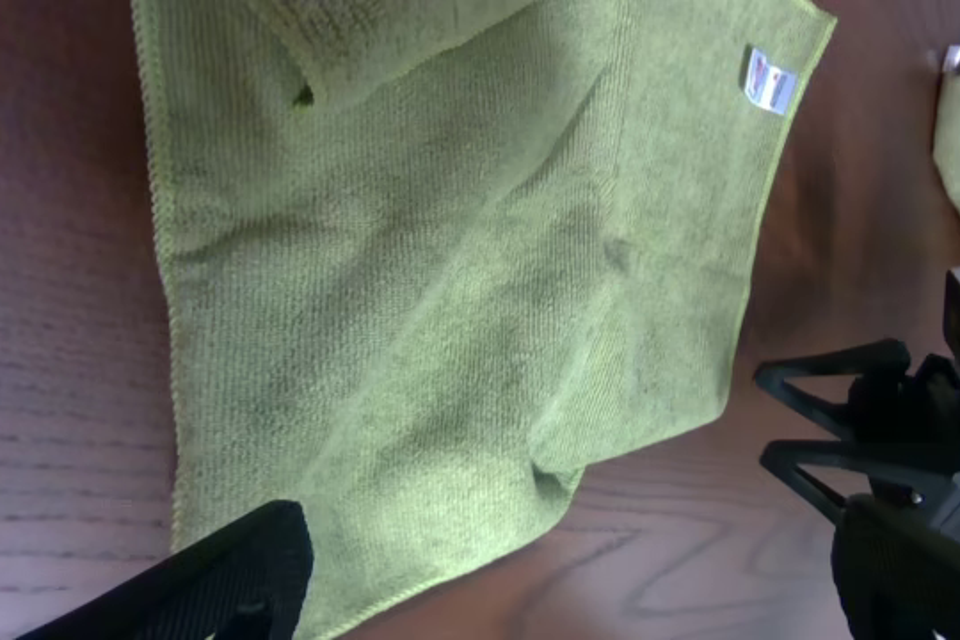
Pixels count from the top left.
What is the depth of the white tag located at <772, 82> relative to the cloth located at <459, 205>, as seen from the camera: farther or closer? farther
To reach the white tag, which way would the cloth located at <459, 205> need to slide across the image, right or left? right
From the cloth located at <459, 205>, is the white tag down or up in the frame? up
